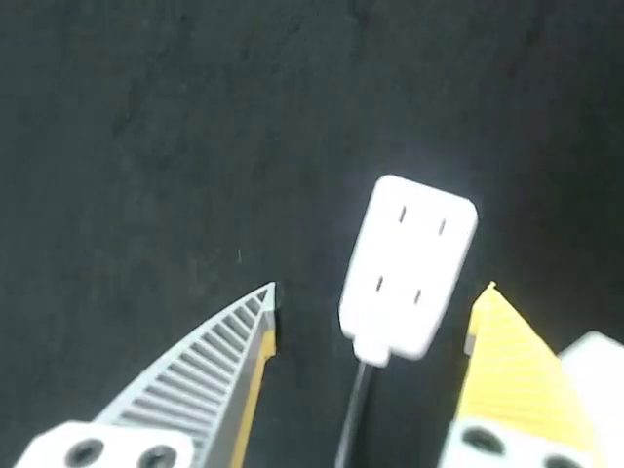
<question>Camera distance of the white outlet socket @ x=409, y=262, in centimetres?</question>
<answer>12.8 centimetres from the camera.</answer>
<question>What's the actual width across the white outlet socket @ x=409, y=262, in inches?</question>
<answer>Maybe 1.2 inches.</answer>
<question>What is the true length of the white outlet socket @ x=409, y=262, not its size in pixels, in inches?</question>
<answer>It's about 2.3 inches long.</answer>
